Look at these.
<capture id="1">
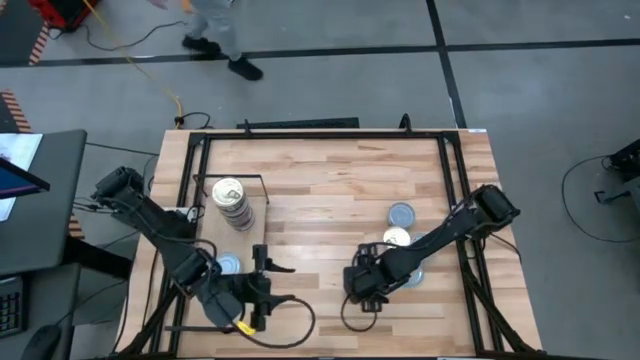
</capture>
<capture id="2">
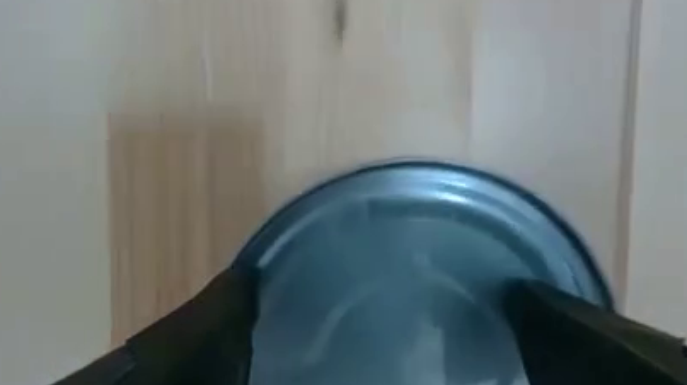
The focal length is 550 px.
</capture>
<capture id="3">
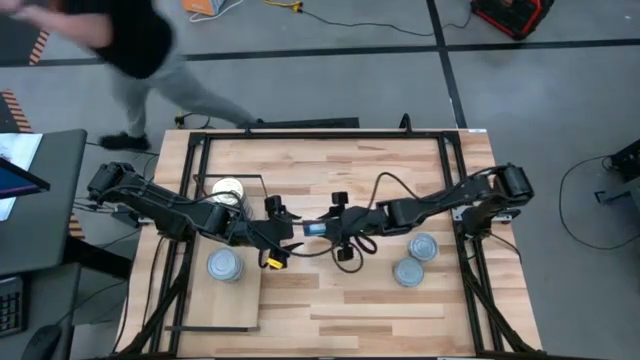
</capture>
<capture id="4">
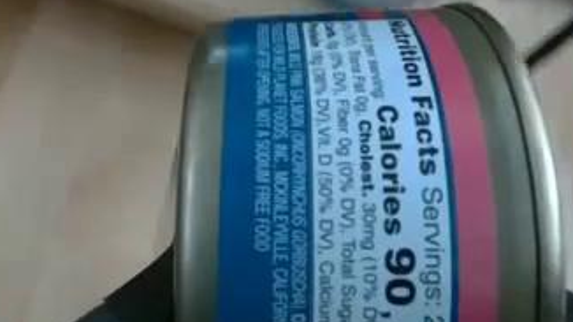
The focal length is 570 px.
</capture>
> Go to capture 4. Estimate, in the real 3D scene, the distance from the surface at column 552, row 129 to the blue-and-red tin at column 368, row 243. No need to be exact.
The blue-and-red tin at column 368, row 243 lies at a distance from the surface at column 552, row 129 of about 0.41 m.
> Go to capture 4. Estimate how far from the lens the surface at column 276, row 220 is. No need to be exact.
In camera coordinates, the surface at column 276, row 220 has a depth of 0.07 m.
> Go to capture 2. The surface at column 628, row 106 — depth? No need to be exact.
The range from the camera to the surface at column 628, row 106 is 0.14 m.
